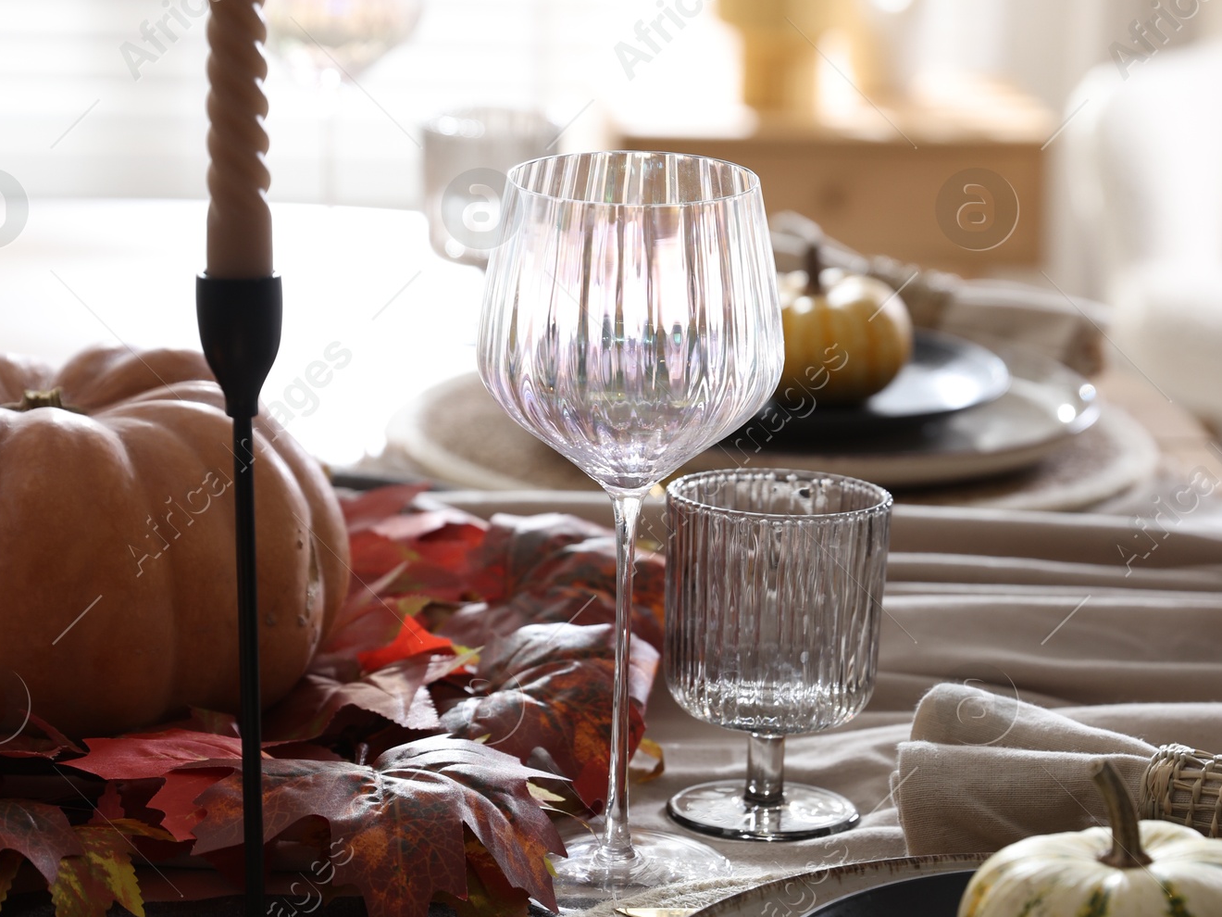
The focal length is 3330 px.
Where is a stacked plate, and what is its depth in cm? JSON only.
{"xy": [929, 418], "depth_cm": 157.4}
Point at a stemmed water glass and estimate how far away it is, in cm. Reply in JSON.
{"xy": [632, 383], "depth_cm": 108.6}
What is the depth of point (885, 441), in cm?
157.6
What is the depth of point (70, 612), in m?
1.11
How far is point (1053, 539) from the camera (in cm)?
143.1
